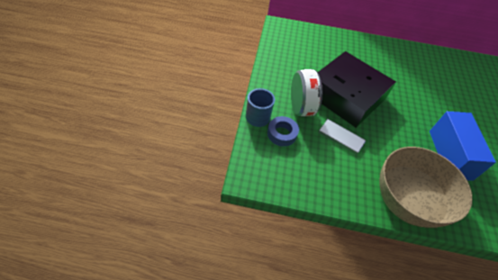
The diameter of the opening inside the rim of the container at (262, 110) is 4.3cm.
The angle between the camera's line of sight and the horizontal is 54 deg.
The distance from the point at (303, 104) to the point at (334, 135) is 8.3cm.
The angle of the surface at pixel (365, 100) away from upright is 90 deg.
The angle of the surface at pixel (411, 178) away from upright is 90 deg.
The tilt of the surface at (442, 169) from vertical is 14 deg.
